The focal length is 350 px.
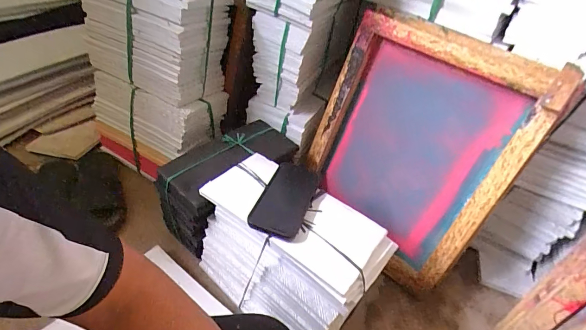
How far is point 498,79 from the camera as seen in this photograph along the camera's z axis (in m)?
0.578

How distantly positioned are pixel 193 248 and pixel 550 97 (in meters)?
0.663

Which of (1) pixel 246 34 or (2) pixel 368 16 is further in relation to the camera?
(1) pixel 246 34

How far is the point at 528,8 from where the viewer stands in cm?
59.9

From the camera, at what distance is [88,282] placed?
11.58 inches

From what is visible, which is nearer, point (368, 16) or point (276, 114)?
point (368, 16)

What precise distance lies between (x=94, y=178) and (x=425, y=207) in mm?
806

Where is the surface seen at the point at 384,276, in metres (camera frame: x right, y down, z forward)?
(0.179, 0.220, 0.702)

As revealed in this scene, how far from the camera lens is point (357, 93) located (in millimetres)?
741

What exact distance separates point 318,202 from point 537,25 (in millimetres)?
461

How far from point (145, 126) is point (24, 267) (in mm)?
553

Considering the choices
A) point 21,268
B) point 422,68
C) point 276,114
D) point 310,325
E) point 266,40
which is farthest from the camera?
point 276,114

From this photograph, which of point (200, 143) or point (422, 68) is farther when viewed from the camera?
point (200, 143)

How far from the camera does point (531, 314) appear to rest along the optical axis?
60.3 cm

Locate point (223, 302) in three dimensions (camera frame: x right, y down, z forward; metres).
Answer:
(-0.140, 0.275, 0.692)

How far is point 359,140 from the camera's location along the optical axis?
734mm

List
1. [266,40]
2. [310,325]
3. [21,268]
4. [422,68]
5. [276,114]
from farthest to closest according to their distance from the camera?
[276,114]
[266,40]
[422,68]
[310,325]
[21,268]

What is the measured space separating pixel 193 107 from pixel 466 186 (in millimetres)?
556

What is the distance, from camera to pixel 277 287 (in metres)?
0.586

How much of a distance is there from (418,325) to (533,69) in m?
0.486

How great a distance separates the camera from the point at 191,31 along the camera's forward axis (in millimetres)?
664

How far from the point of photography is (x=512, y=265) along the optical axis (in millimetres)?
796

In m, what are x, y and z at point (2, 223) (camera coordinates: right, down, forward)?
(-0.211, 0.043, 0.242)
